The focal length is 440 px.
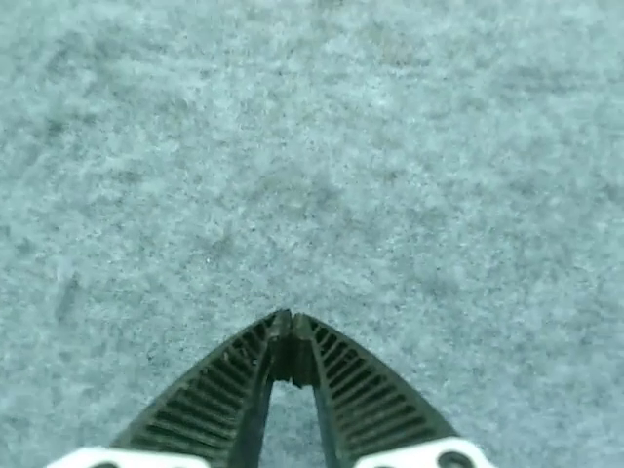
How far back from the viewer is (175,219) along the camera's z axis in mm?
155

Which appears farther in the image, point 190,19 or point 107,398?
point 190,19

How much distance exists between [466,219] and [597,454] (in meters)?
0.086

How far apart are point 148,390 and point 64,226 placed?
6.4cm

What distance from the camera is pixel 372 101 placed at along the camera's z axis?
163 mm

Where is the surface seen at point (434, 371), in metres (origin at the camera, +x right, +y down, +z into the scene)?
(0.037, 0.045, 0.145)

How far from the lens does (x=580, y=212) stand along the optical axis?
0.509 ft

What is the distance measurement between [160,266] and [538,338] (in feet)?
0.427

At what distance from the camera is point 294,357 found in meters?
0.117

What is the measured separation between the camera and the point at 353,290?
15.0cm

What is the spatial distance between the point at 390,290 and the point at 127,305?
0.090m

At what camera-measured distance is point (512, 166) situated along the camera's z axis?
6.23 inches

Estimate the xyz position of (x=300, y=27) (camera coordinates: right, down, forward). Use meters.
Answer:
(-0.009, -0.079, 0.169)

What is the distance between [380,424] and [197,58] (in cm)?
14.4

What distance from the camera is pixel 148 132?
0.161 meters

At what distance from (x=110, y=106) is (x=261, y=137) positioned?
2.26 inches

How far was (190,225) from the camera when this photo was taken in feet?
0.507

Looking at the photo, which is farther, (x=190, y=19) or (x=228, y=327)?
(x=190, y=19)

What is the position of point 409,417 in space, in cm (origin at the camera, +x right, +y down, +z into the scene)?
(1.7, 3.6, 8.6)

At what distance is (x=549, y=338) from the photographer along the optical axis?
0.147m
